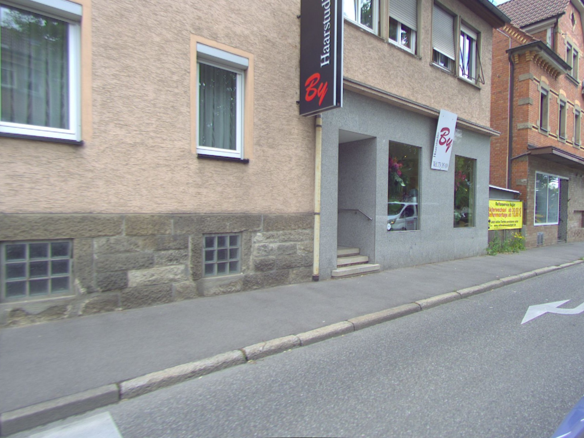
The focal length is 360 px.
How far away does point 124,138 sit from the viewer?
16.0 ft

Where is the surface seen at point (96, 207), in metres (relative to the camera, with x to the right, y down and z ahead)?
(-2.49, -0.15, 4.71)

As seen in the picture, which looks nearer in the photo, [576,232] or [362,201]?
[362,201]

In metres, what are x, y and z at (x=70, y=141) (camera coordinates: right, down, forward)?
(-2.67, -0.90, 4.47)

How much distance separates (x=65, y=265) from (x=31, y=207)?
0.75 meters

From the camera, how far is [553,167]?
15471 mm

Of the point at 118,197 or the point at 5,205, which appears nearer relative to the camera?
the point at 5,205

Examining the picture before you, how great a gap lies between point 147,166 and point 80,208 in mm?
965

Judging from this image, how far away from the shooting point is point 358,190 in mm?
8507

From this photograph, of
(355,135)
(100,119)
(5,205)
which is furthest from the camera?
(355,135)

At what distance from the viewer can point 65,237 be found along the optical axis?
4.49 m

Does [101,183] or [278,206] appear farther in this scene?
[278,206]

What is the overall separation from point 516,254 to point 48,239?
501 inches

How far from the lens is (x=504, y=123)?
1453cm

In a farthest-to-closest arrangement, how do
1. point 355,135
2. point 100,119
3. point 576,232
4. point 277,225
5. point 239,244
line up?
1. point 576,232
2. point 355,135
3. point 277,225
4. point 239,244
5. point 100,119

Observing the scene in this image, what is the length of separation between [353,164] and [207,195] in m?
4.18

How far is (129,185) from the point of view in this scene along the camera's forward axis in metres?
4.94

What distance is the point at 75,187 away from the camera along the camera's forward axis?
4561 millimetres

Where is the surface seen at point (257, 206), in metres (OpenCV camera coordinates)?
(-0.58, -0.21, 6.20)

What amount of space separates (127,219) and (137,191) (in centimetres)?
39

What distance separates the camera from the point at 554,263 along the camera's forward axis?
10.3 metres

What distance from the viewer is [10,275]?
4.25m

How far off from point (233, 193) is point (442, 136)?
634cm
